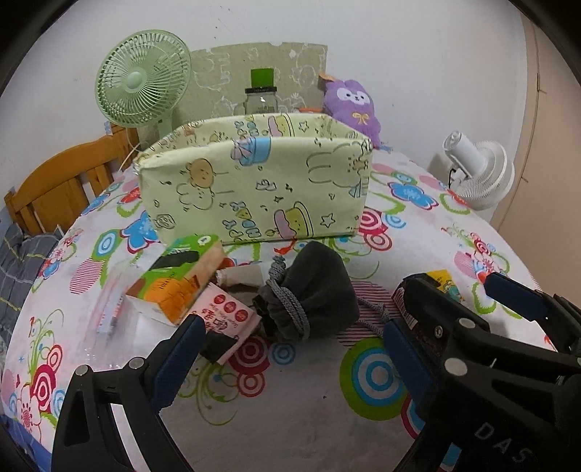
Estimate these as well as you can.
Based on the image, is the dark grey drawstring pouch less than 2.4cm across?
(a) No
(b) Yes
a
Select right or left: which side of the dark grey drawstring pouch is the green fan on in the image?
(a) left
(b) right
a
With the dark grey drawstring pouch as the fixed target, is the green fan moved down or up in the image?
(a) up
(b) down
b
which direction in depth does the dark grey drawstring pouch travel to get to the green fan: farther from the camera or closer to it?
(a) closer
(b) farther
b
